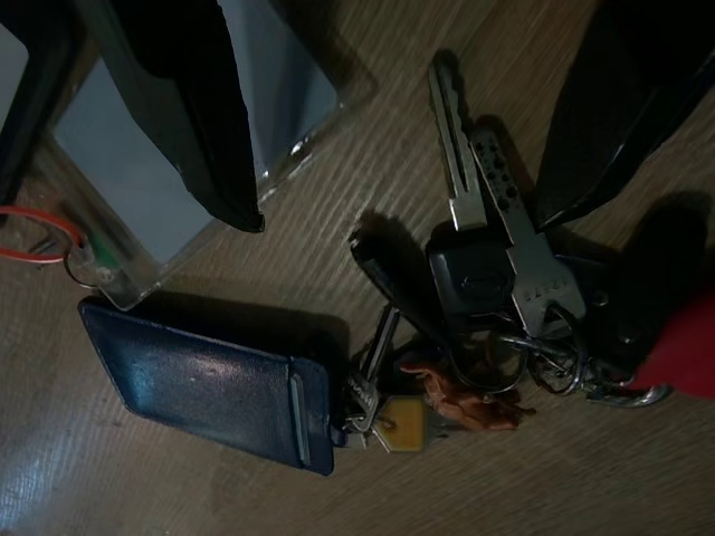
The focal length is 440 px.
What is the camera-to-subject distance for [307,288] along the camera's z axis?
0.164m

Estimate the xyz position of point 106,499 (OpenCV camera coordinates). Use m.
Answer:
(-0.197, 0.176, 0.341)

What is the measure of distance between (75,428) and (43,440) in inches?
2.00

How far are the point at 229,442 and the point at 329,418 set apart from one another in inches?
2.74

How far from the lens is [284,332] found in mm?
180

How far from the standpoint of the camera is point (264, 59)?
11.6 centimetres

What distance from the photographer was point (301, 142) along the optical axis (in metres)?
0.130

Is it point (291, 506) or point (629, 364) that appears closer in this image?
point (629, 364)

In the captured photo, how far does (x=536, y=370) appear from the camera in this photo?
0.475ft

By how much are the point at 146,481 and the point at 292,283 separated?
232 mm

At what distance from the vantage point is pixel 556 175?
0.093 m

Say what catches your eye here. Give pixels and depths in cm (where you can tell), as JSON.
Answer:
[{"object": "clear card holder", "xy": [123, 173]}, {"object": "long silver key", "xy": [480, 201], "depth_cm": 12.4}]

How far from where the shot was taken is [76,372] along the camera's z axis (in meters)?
0.250

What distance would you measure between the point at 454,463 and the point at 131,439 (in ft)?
0.664

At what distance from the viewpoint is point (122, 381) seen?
0.699 ft

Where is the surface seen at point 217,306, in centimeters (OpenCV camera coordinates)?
(-5.8, 1.3, 18.2)

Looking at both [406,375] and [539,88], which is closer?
[539,88]
